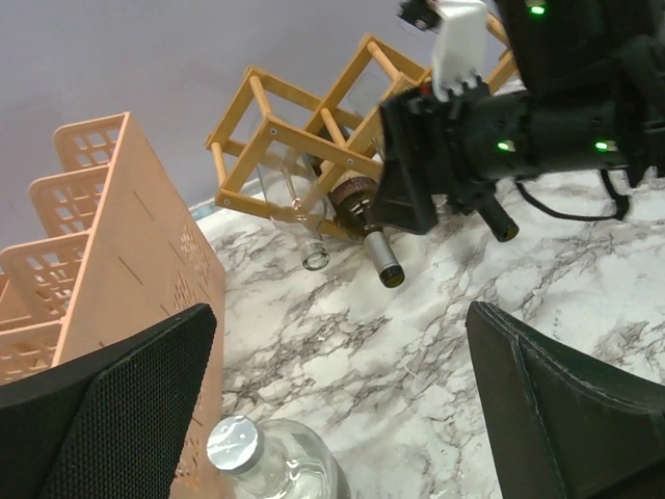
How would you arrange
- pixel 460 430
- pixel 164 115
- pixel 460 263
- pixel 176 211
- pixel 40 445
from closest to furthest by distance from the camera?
pixel 40 445
pixel 460 430
pixel 176 211
pixel 460 263
pixel 164 115

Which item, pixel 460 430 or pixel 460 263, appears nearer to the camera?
pixel 460 430

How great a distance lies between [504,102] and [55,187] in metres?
0.388

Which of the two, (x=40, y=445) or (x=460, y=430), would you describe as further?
(x=460, y=430)

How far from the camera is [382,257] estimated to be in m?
0.522

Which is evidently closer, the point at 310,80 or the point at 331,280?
the point at 331,280

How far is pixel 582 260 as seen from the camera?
1.890 feet

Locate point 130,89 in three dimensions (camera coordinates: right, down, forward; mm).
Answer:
(-266, -211, 613)

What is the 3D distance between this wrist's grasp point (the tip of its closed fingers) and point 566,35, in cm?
18.5

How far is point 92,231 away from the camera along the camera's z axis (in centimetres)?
35.6

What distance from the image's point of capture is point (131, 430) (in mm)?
96

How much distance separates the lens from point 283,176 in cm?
53.2

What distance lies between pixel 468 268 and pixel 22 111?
1.966ft

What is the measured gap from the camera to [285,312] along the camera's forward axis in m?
0.608

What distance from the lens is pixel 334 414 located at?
0.509 meters

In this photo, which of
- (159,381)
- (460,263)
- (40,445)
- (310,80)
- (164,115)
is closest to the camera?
(40,445)

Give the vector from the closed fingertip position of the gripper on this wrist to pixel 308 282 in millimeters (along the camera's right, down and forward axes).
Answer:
(-35, 25, 484)

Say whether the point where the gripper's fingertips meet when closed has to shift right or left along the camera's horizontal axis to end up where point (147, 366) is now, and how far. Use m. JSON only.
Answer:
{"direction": "left", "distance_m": 0.044}

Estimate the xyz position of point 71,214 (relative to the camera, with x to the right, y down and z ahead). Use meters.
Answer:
(-0.252, -0.034, 0.450)

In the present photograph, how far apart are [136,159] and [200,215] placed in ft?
1.004

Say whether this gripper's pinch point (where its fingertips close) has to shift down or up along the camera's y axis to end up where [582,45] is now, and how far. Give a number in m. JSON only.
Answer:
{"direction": "up", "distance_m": 0.124}

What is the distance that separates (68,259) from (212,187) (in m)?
0.409

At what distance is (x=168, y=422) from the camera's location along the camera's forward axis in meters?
0.115

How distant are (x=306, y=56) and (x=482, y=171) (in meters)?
0.471

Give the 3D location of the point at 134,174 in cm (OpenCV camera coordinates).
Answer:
(-18.9, -7.2, 44.4)

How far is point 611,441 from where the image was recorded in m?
0.065

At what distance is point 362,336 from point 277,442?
0.243 metres
